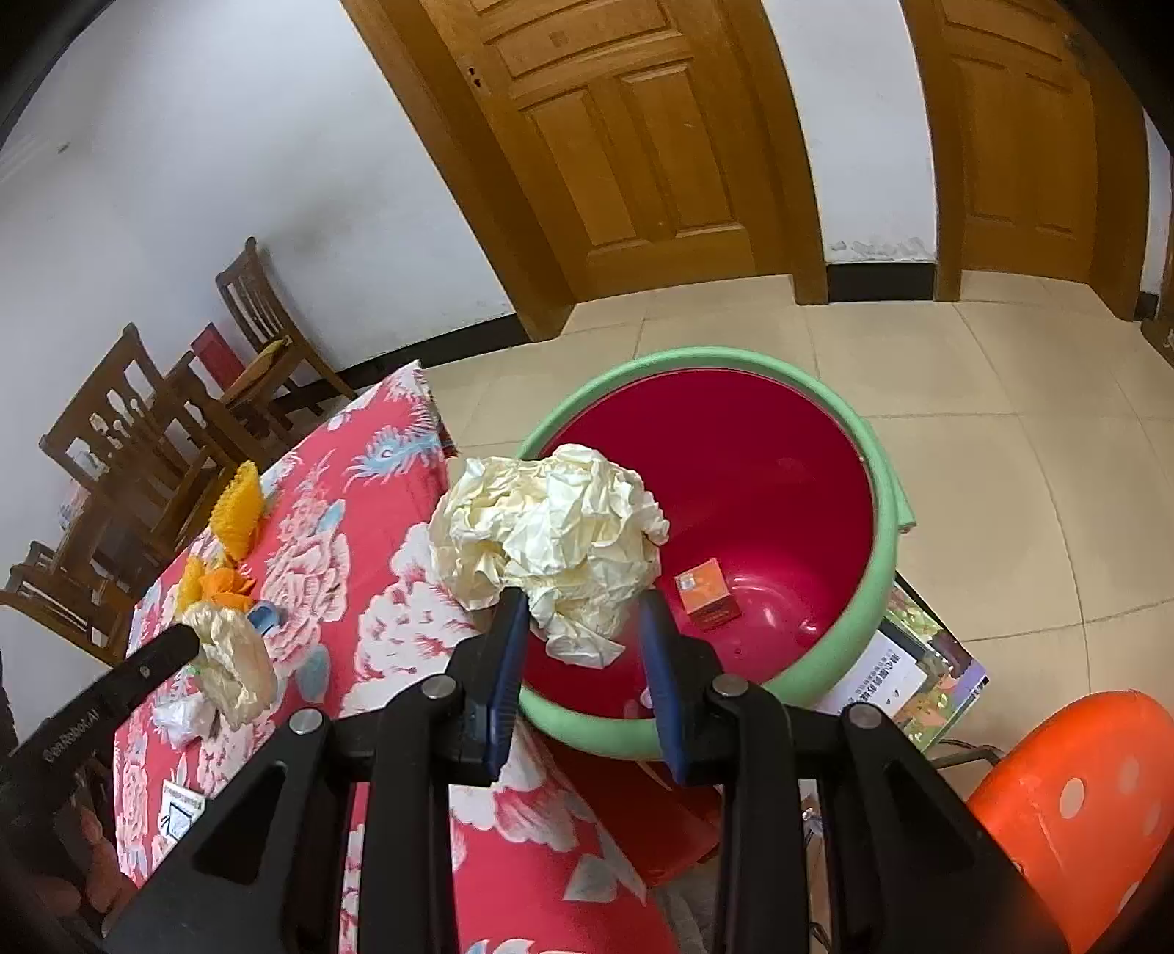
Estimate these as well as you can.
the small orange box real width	1.8 inches
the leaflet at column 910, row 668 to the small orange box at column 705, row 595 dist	8.6 inches
